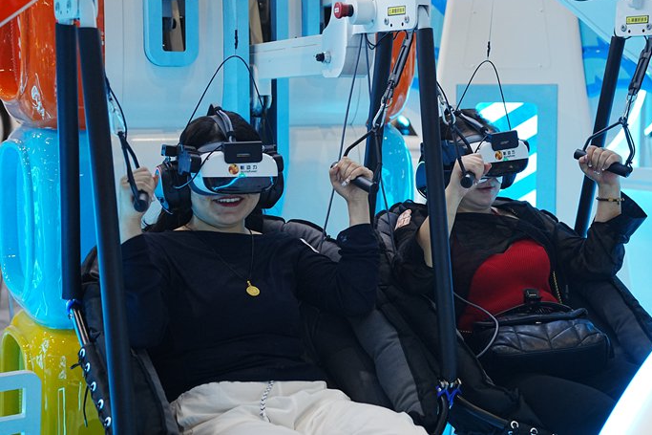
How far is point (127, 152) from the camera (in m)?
2.026
